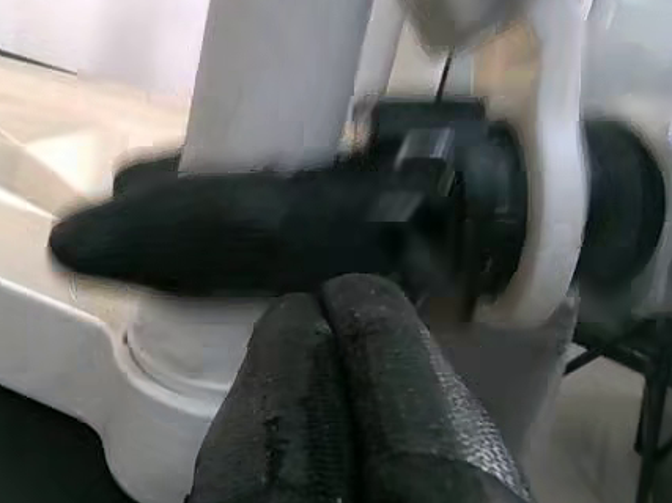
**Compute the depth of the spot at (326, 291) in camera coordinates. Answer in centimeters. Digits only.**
8.6

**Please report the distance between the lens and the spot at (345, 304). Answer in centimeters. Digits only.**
8.1

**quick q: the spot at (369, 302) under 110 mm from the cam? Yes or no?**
yes

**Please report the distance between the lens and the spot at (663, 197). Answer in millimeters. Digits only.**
172

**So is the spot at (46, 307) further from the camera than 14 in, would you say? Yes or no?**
no

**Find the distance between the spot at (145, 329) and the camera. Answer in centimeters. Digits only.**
19.8

